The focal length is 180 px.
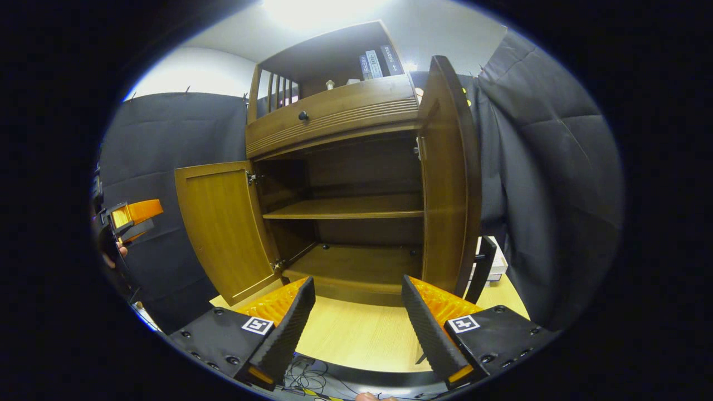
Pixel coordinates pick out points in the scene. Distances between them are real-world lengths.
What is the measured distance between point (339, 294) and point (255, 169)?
624 mm

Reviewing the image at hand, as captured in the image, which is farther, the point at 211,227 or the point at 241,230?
the point at 241,230

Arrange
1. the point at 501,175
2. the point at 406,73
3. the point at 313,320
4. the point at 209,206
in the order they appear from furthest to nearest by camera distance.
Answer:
the point at 501,175 → the point at 313,320 → the point at 209,206 → the point at 406,73

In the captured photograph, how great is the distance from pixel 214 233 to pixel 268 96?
2.202ft

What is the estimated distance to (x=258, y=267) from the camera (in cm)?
56.2

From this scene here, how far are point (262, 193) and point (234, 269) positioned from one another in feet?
1.09

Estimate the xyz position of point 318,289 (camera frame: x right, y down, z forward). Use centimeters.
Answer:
(-16.4, 40.3, 65.4)

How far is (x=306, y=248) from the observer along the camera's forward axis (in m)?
0.84

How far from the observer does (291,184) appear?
75.7 cm

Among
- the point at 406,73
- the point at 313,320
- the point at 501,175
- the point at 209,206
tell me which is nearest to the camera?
the point at 406,73

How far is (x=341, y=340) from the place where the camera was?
1.230 feet

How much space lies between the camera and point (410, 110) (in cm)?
32.8

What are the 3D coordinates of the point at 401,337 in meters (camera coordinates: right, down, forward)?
(0.127, 0.432, 0.365)

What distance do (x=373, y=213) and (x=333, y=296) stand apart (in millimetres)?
439

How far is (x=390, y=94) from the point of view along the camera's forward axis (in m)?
0.33

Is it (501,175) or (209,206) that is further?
(501,175)

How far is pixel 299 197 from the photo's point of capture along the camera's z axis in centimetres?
81.6

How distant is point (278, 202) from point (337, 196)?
276mm

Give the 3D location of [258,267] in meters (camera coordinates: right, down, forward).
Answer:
(-0.374, 0.270, 0.562)

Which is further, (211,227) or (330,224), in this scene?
(330,224)

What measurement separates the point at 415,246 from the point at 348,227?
1.106 ft

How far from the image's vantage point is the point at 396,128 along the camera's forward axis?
359mm

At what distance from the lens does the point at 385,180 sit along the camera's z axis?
0.75 metres
